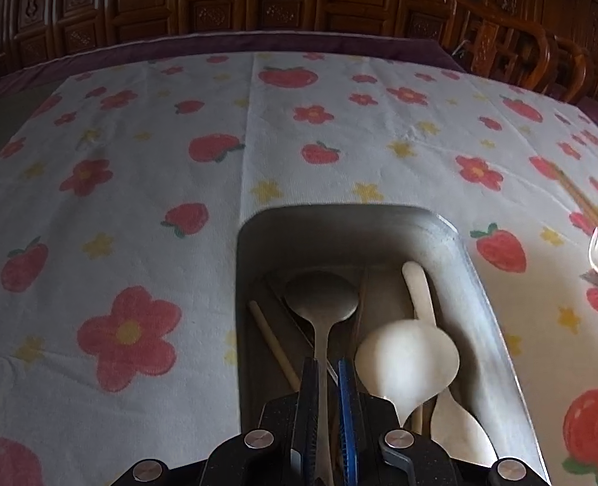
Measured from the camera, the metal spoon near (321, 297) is 21.3 centimeters away.
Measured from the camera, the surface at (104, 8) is 90.7 centimeters away.
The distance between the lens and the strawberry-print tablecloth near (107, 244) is 24.3 centimeters.
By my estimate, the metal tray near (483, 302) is 16.1 centimeters from the camera.
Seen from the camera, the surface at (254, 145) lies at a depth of 33.2 centimeters.
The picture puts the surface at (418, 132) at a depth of 37.5 centimeters.
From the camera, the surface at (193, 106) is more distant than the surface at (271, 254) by 17.4 centimeters.
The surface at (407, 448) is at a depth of 6.9 centimeters.
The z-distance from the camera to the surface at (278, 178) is 29.9 centimeters.
